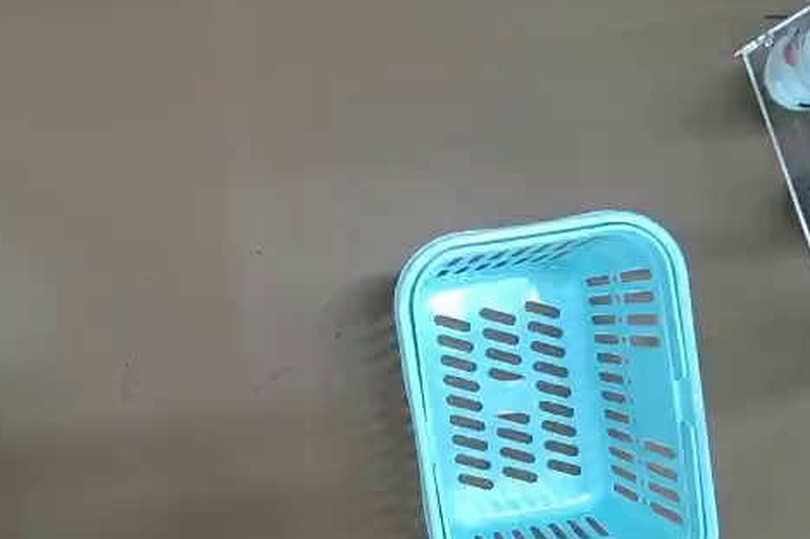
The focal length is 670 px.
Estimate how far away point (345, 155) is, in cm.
58.6
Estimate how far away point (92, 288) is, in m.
0.587
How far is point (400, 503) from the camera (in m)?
0.604
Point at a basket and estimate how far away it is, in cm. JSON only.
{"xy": [550, 343], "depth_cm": 59.6}
